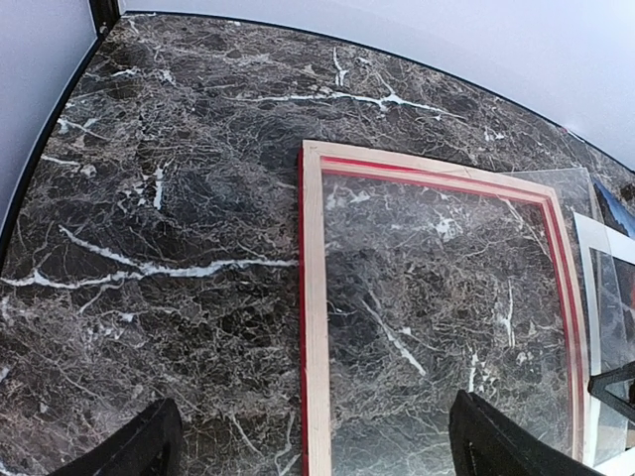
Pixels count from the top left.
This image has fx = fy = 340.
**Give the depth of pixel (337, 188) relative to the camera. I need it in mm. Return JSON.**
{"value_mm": 302}

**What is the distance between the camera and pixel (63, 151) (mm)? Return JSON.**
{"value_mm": 253}

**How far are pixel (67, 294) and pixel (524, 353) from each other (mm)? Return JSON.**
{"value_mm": 422}

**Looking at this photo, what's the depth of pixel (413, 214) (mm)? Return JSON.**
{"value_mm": 311}

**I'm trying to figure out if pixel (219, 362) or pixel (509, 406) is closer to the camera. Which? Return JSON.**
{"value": "pixel (219, 362)"}

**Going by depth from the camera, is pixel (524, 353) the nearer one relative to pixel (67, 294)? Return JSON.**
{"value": false}

